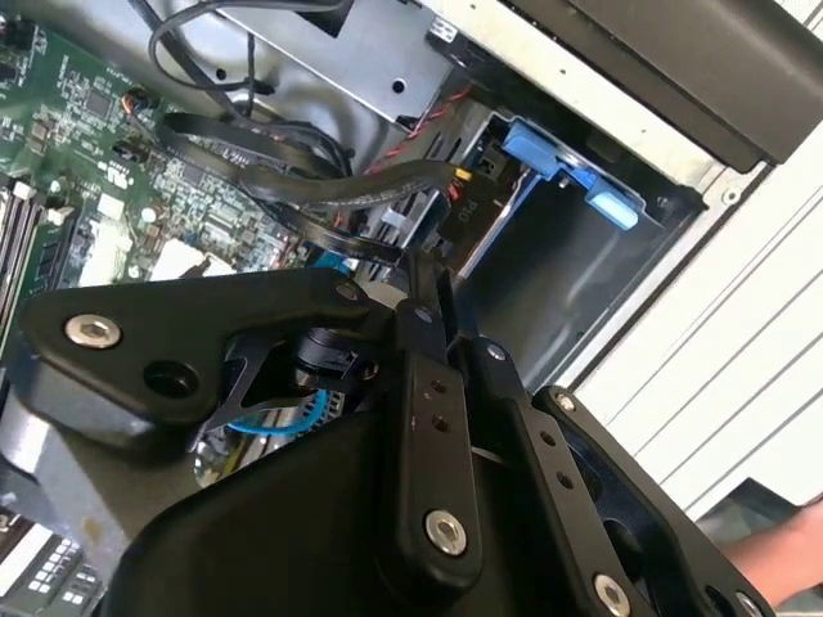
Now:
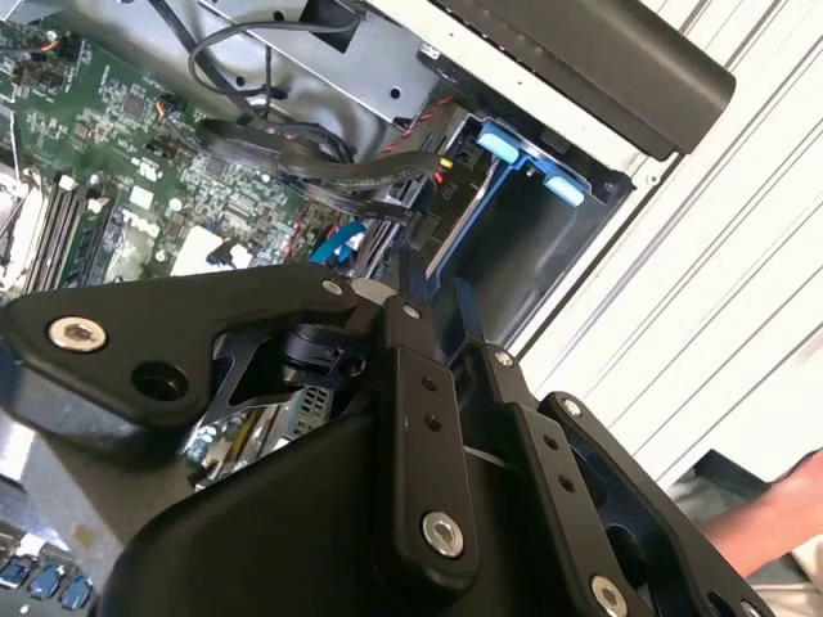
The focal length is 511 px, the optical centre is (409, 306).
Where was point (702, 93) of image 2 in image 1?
[805, 84]
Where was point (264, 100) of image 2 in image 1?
[246, 96]
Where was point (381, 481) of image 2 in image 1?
on the gripper
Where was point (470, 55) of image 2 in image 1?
[498, 35]
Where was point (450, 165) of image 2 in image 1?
[468, 177]
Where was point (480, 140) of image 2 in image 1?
[507, 146]
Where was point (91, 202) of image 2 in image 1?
[51, 213]
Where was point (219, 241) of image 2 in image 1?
[199, 255]
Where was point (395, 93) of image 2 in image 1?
[398, 86]
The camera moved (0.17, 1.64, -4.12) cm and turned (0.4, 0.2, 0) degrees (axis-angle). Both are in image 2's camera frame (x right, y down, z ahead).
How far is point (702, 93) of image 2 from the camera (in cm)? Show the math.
Match in image 1: (805, 84)
Lens distortion: small
Without the rotation = (805, 84) rotated by (-0.4, -0.2, 0) degrees = (801, 89)
Parallax in x = 801 − 702 = 99 px
Pixels from centre = 801 − 409 = 392 px
Depth = (focal length × move right − pixels from centre × move ahead) / parallax = (511 × 0.17 − 392 × (-4.12)) / 99 = (86.87 − (-1615.04)) / 99 = 1701.91 / 99 = 17.2 cm
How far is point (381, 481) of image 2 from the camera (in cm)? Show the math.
Match in image 1: it moves with the camera, so can't triangulate
Estimated depth ≈ 7.5 cm
